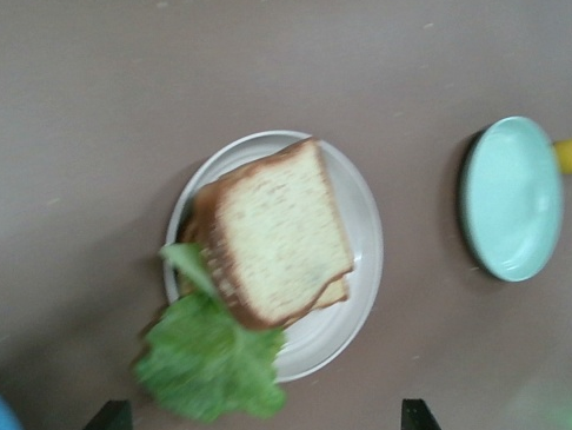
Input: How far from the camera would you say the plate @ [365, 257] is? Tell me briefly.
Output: It's 41.8 cm away.
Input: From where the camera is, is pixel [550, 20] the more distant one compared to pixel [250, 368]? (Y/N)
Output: Y
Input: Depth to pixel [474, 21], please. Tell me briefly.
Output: It's 54.9 cm away.
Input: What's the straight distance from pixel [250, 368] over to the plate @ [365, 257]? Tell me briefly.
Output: It's about 15.6 cm.
